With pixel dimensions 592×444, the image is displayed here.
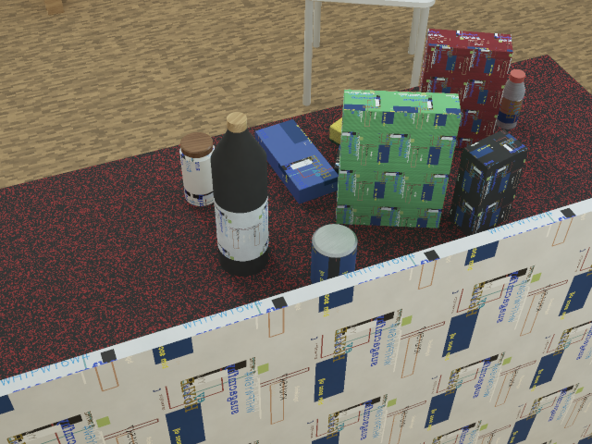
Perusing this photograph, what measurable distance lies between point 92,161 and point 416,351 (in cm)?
185.8

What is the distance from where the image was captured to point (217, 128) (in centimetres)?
283.9

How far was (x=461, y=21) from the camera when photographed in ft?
10.969

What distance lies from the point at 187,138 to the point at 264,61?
5.791 feet

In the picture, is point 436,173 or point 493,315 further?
point 436,173

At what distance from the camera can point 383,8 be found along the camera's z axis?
3407 millimetres

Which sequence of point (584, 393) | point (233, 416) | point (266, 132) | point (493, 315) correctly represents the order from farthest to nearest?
point (266, 132) > point (584, 393) > point (493, 315) > point (233, 416)

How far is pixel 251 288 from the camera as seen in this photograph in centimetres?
136.5

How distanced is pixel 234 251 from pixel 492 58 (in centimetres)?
59.5

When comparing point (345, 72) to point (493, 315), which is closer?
point (493, 315)

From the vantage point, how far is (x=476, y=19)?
3.355m

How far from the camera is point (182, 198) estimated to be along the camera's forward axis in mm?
1516

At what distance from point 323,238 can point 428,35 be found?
1.532 feet

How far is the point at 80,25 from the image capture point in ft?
10.796

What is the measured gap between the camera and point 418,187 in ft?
4.584

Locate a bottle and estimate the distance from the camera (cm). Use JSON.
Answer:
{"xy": [240, 199], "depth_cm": 125.0}

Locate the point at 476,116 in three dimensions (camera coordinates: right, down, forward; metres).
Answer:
(0.354, -0.207, 1.568)

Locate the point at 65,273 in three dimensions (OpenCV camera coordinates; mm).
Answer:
(-398, 89, 1383)
